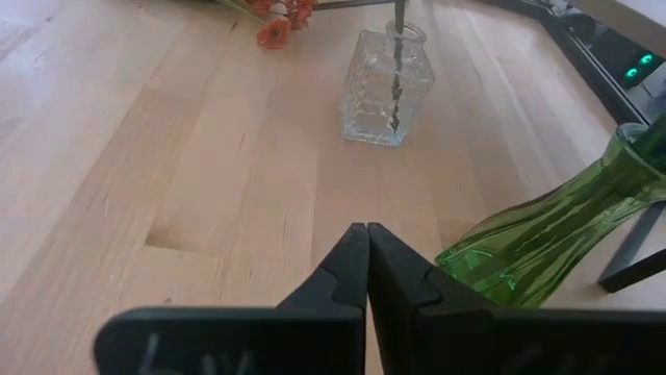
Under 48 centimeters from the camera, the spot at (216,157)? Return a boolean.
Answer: True
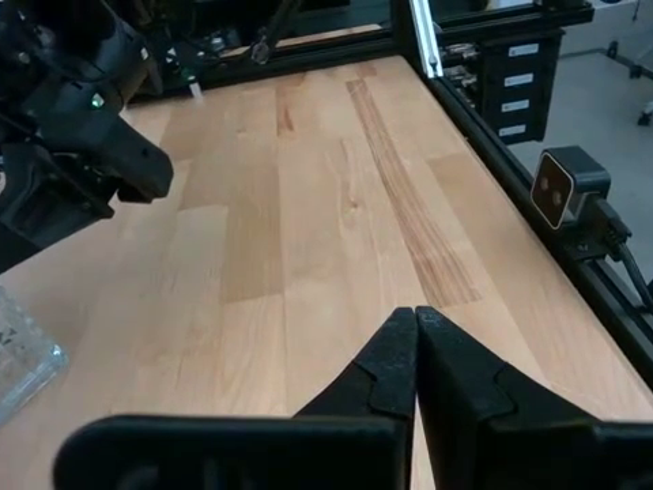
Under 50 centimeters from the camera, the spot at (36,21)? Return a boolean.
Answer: True
